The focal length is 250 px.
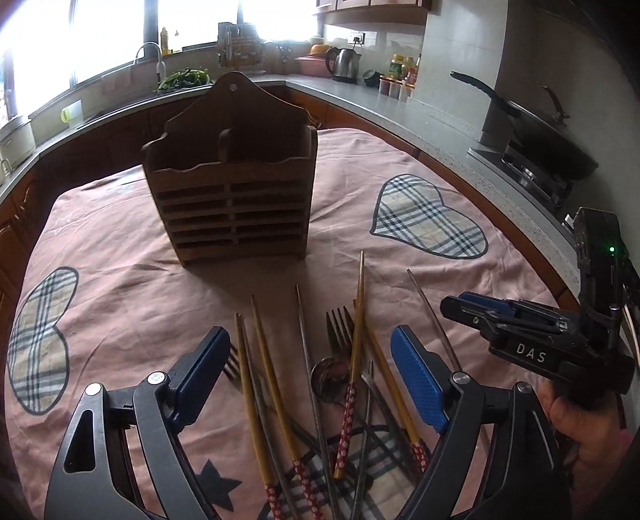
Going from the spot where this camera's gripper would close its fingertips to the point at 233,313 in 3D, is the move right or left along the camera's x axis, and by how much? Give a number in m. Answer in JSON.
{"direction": "left", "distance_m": 0.068}

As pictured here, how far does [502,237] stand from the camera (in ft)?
1.06

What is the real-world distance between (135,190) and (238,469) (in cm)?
43.7

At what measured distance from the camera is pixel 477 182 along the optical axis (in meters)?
0.38

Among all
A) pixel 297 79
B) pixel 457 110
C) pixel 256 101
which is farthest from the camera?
pixel 297 79

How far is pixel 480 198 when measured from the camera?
38.6cm

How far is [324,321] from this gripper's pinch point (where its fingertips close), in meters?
0.09

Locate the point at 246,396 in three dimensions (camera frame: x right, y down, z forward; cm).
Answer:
(-4.6, 10.0, 16.2)

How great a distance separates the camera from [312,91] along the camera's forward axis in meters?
0.84

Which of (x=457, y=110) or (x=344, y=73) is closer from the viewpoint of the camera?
(x=457, y=110)

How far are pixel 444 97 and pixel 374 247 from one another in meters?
0.78

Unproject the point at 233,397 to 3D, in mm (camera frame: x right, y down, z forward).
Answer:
(-58, 105, 166)

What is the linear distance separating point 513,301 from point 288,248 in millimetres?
234

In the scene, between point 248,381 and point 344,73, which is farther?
point 344,73

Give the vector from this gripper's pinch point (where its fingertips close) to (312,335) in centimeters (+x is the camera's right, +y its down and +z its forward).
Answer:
(0.4, 2.8, 7.8)

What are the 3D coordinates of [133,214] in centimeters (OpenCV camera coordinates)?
(-26.4, -7.2, 30.0)

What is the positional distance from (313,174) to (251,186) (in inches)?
2.08

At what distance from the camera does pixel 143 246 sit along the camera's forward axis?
26.1cm

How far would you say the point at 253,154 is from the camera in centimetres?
21.9

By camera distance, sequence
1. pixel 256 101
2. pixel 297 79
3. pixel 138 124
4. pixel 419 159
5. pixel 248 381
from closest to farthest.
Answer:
pixel 248 381 → pixel 256 101 → pixel 419 159 → pixel 138 124 → pixel 297 79

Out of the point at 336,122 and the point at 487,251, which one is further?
the point at 336,122

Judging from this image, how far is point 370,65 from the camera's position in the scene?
109.9 centimetres

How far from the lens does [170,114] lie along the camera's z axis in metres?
0.91

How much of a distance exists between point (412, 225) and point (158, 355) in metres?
0.34

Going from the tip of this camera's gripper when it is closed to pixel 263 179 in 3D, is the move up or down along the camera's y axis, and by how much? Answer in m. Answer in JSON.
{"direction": "up", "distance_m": 0.103}

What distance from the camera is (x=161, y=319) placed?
20.1 centimetres

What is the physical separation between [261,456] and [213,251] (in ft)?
0.65
